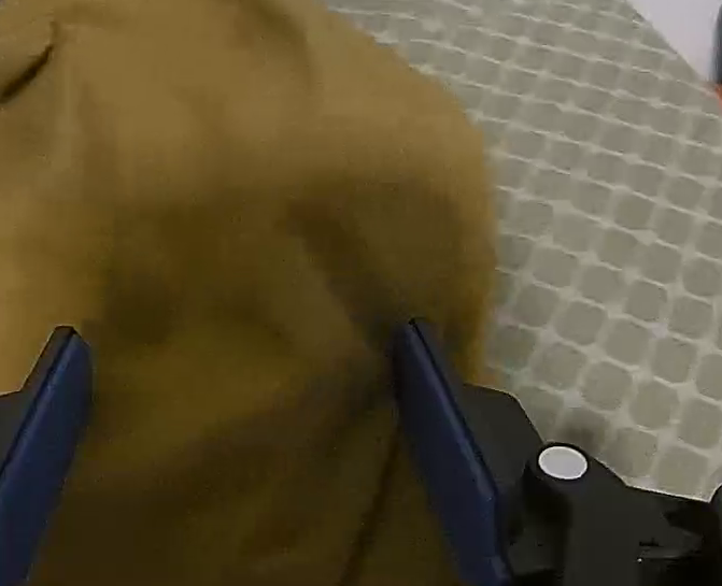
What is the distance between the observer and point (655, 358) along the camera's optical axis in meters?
0.13

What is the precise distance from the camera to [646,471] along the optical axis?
121 mm

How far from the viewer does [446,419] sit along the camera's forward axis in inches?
3.67

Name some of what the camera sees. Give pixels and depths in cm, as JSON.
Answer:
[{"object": "grey tiled-pattern cover", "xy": [668, 230], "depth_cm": 14.6}]

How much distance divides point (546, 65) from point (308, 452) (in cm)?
13.2

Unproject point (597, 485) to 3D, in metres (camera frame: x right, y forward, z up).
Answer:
(0.030, 0.078, -0.025)

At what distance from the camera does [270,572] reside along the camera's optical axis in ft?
0.36

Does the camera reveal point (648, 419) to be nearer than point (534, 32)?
Yes

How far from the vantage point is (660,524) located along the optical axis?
7.6 centimetres

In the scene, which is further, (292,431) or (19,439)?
(292,431)

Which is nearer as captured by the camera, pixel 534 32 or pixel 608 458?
pixel 608 458

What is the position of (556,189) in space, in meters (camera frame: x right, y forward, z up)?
(0.050, 0.160, 0.024)

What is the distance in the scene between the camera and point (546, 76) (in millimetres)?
180

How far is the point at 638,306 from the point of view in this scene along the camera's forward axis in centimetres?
13.9

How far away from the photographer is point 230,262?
12.4 centimetres

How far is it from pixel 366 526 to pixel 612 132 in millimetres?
117

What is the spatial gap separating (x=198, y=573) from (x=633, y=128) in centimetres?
14.7

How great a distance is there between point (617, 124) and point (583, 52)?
0.03 meters
